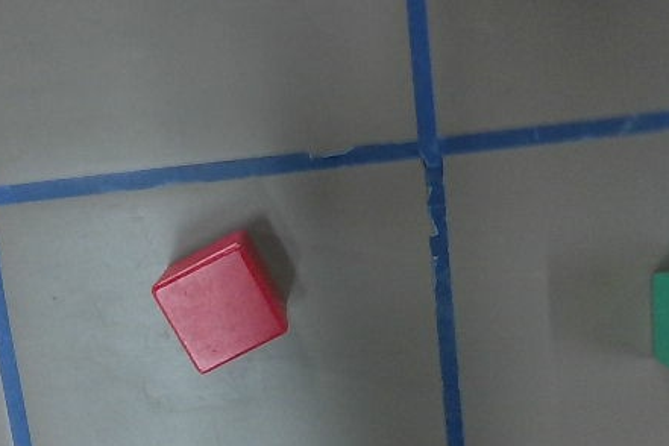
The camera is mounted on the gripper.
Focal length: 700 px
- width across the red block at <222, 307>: 5 cm
